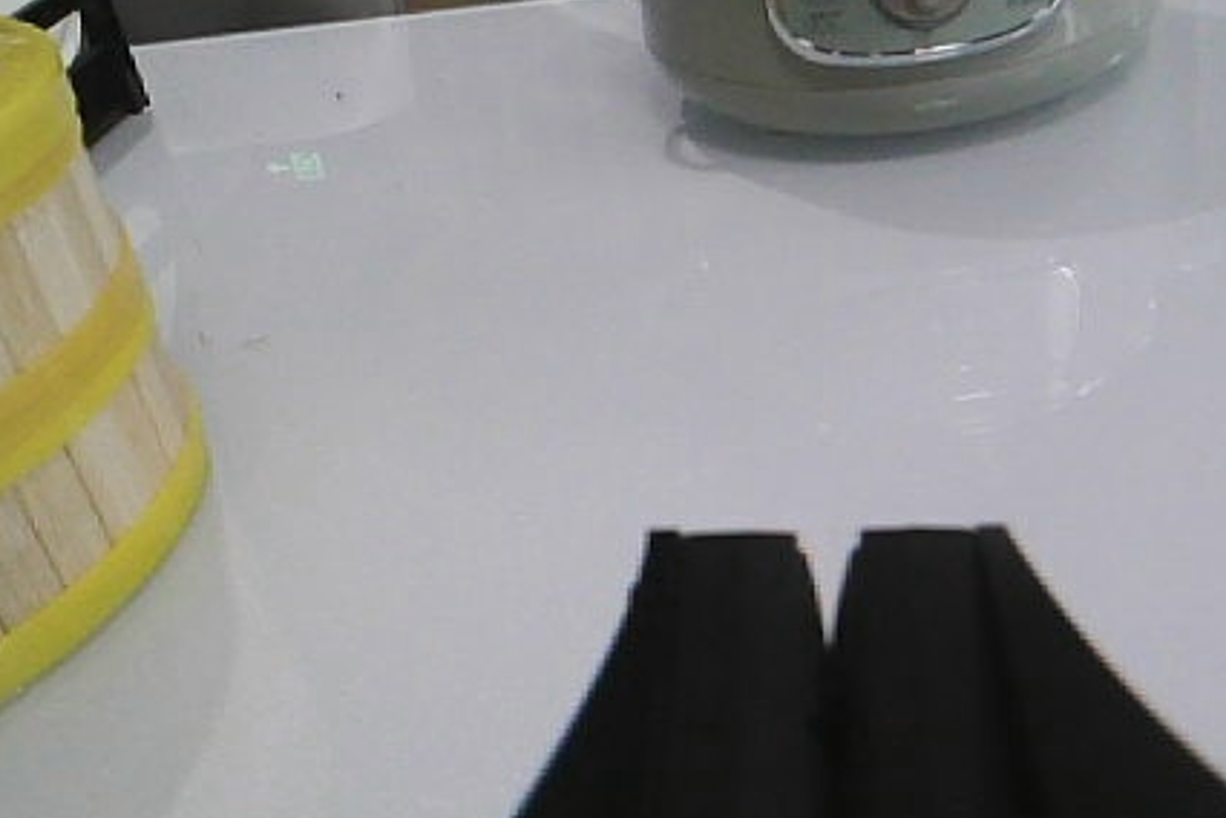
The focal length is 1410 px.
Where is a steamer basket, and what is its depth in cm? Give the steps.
Location: (53, 427)
Edge pixels: (54, 47), (54, 663)
Span in pixels = 663 - 47 = 616 px
Real span: about 17.1 cm
Depth = focal length * real span / span in pixels = 1410 * 17.1 / 616 = 39.1 cm
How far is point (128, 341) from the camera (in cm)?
41.5
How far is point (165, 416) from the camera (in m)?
0.433
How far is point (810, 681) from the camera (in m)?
0.096
